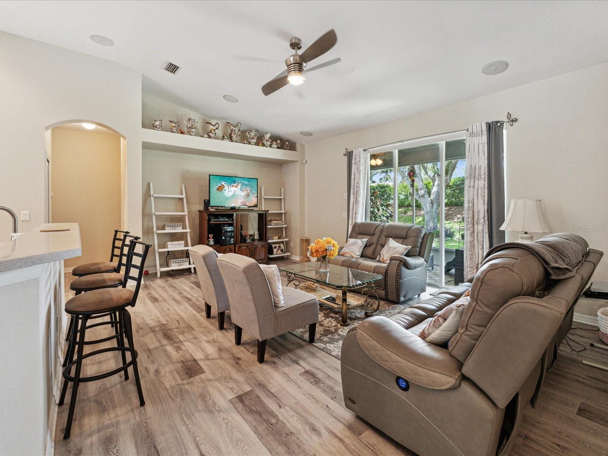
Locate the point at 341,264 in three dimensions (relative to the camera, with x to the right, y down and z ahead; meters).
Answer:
(0.59, 0.57, 4.48)

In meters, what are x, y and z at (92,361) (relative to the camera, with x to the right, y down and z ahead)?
(-1.79, 1.12, 2.42)

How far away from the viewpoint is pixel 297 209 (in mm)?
7090

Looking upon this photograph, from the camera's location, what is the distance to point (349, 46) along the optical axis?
10.4 ft

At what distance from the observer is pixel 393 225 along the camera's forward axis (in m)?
4.73

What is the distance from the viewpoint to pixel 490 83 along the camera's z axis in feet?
12.0

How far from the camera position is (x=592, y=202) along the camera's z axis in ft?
10.4

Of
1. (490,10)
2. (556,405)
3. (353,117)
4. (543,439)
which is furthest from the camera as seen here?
(353,117)

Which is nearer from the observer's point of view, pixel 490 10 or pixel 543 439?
pixel 543 439

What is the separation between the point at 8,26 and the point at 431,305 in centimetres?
568

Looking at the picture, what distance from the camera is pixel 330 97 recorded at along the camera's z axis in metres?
4.51

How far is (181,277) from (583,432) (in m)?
5.35

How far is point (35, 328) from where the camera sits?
1163mm

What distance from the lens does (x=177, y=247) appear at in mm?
5609

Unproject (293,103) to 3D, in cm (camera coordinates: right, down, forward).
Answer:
(-17, -212, 491)

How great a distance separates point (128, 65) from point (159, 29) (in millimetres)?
1446

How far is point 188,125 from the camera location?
18.2ft

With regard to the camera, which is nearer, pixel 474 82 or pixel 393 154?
pixel 474 82

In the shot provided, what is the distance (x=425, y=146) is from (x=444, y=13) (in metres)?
2.43

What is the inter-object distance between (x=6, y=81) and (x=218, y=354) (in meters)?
4.36

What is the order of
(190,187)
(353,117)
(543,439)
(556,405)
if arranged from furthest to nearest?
(190,187)
(353,117)
(556,405)
(543,439)

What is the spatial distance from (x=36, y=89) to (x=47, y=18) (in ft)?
3.21

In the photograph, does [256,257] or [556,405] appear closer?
[556,405]
